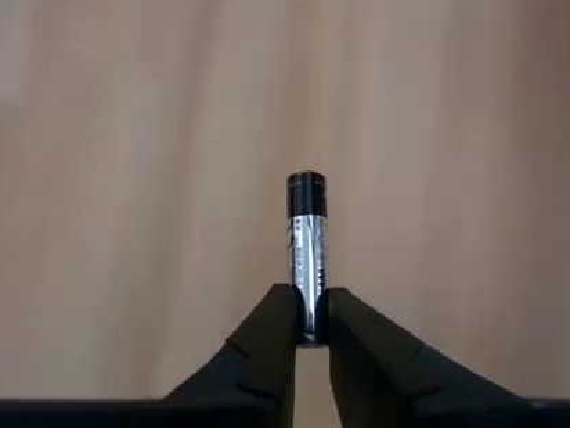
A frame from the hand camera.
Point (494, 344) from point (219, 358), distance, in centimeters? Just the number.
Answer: 10.9
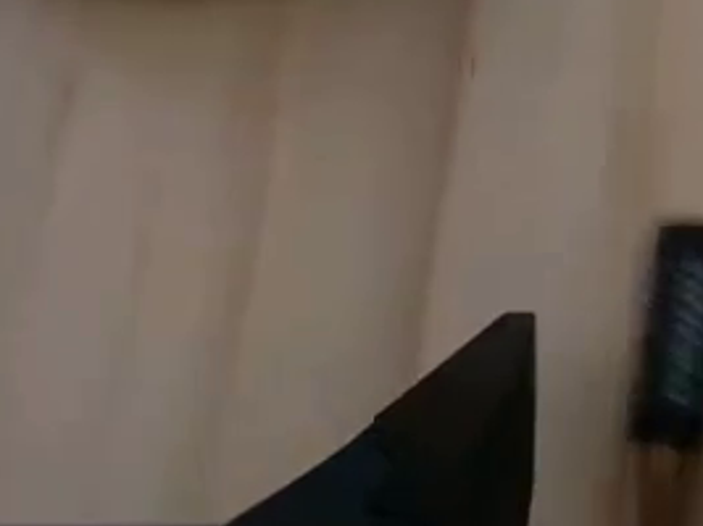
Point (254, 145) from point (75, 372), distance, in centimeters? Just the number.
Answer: 3.8
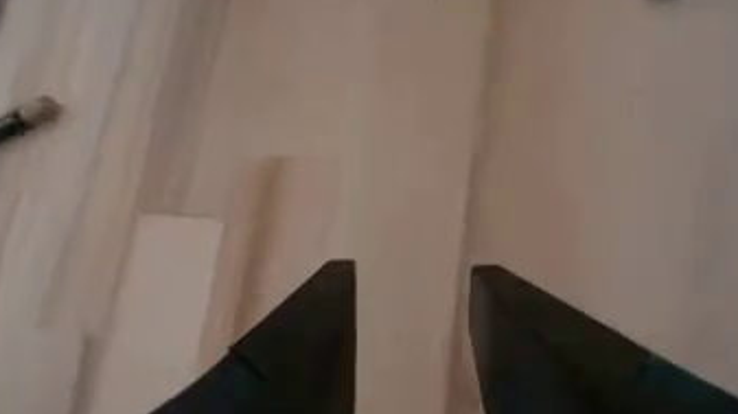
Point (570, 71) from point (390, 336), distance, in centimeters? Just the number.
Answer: 10.4
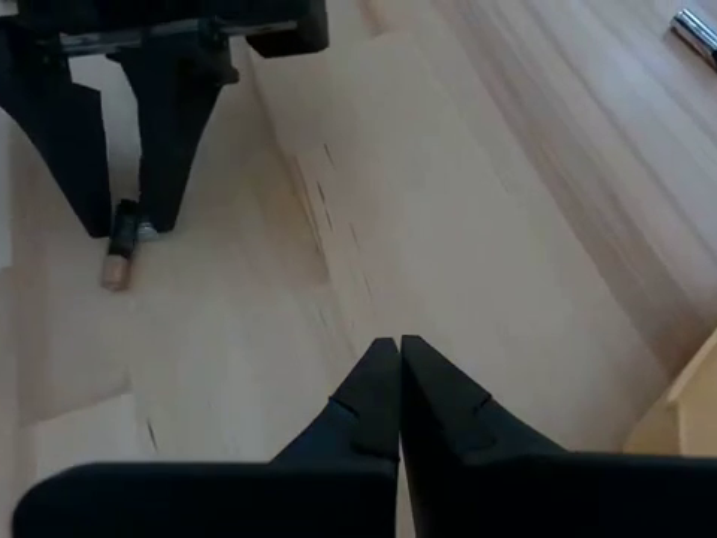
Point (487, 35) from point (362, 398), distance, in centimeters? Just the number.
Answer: 26.5
